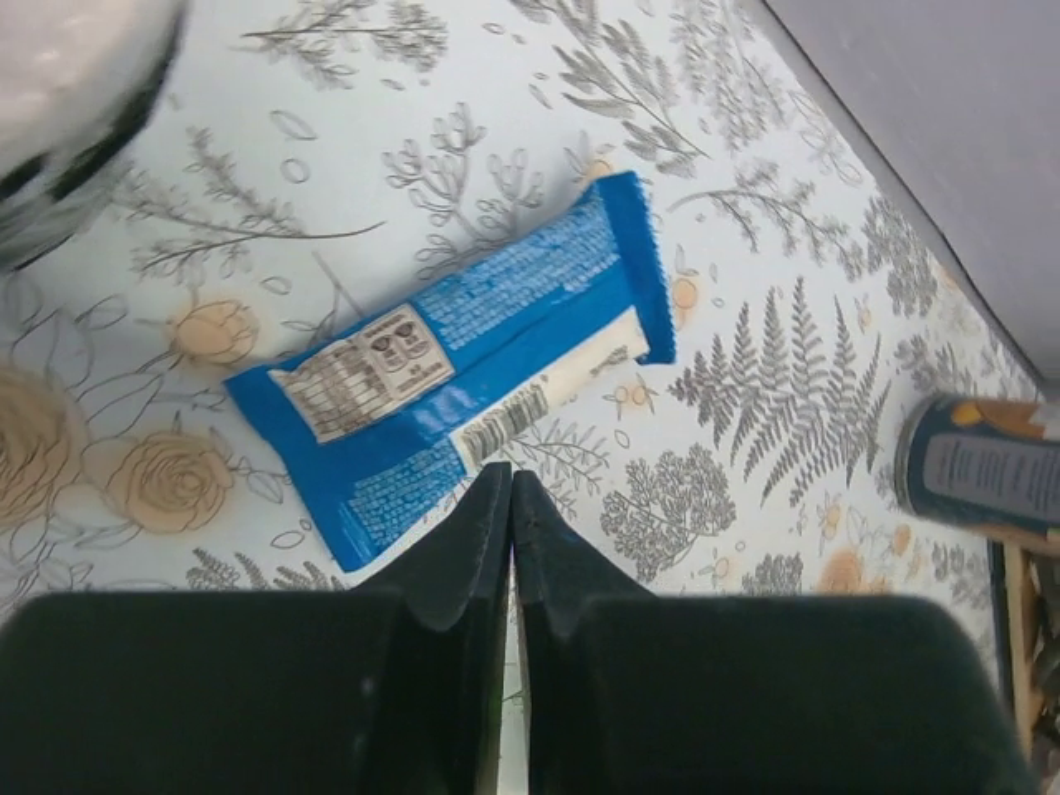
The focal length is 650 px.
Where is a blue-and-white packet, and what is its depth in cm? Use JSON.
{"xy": [481, 356], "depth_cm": 17.9}
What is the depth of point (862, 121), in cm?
30.4
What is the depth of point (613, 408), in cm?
24.0
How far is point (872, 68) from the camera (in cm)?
27.7
